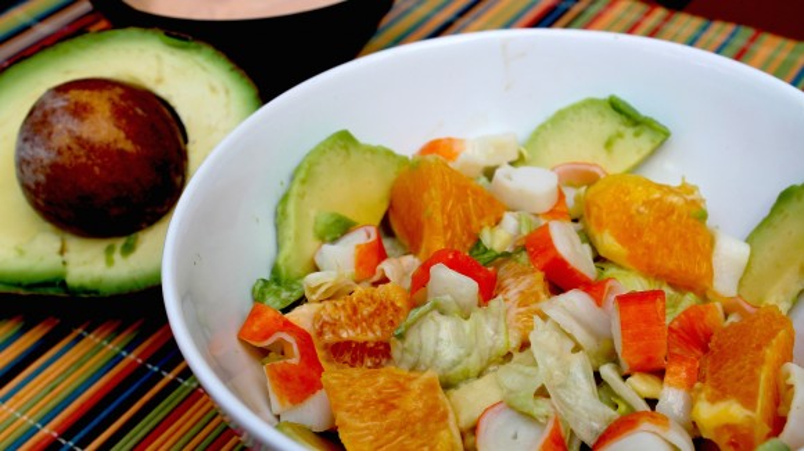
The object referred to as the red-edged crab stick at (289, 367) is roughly 3.0 centimeters long.
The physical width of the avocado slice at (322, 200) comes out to 2.3 centimeters.
